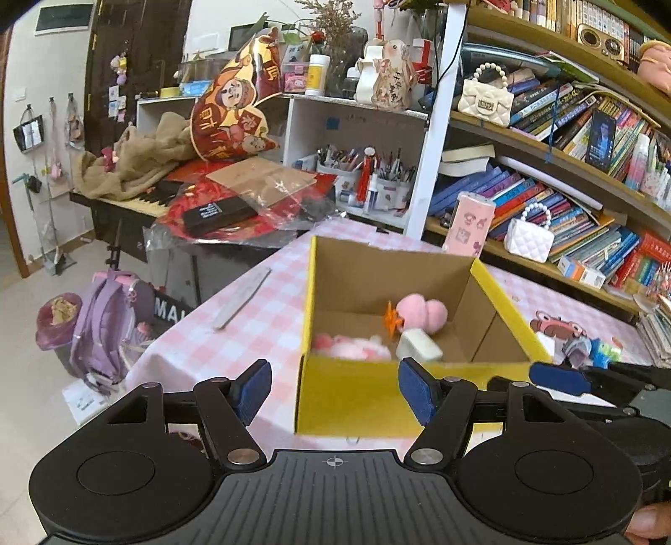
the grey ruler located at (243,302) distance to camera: 0.45 m
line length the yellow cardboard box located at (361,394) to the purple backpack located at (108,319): 0.99 m
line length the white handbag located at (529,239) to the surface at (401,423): 0.62 m
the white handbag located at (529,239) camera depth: 0.67 m
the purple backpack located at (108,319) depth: 0.85 m
